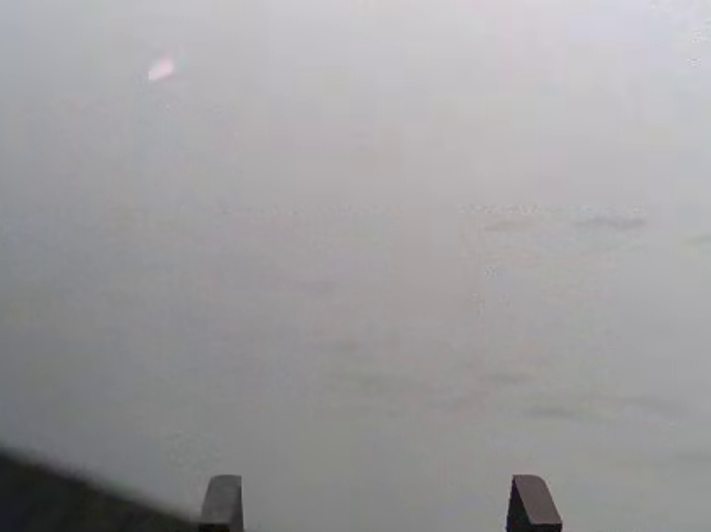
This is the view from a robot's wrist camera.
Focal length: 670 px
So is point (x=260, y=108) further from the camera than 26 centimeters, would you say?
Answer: Yes
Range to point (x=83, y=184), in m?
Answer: 0.521 meters
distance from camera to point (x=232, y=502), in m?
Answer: 0.148 meters
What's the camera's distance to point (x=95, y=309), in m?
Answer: 0.548 meters
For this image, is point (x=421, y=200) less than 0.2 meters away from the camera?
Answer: No
